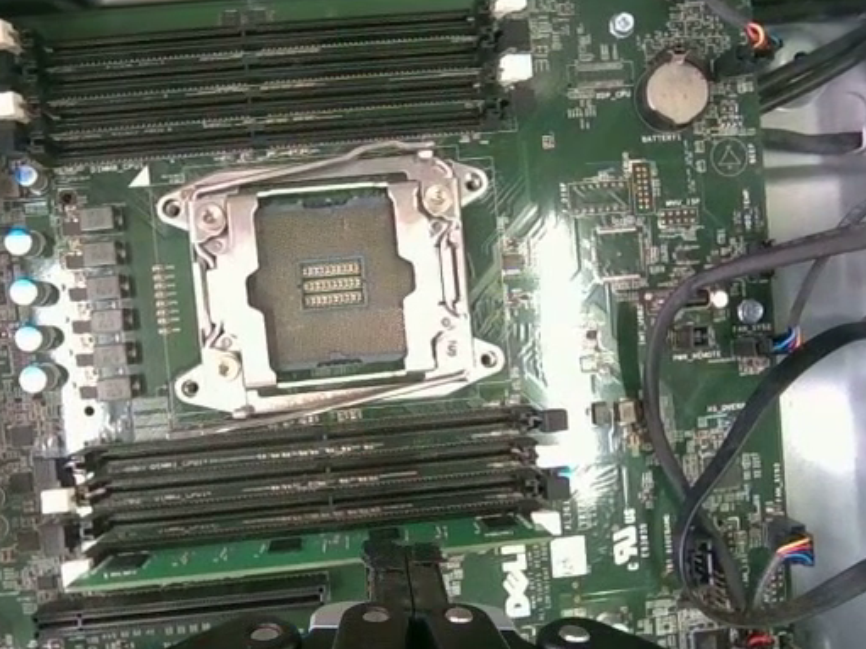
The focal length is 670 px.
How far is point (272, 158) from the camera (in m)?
0.21
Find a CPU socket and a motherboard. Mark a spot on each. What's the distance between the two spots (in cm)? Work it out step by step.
CPU socket: pixel (331, 292), depth ≈ 20.8 cm
Motherboard: pixel (229, 292), depth ≈ 20.1 cm
Gap across the image ≈ 3.0 cm
Depth gap = 20.8 − 20.1 = 0.7 cm
Total distance = √(gap across the image² + depth gap²) = √(3.0² + 0.7²) = 3.1 cm
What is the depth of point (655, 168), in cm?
21.4
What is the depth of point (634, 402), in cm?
21.5
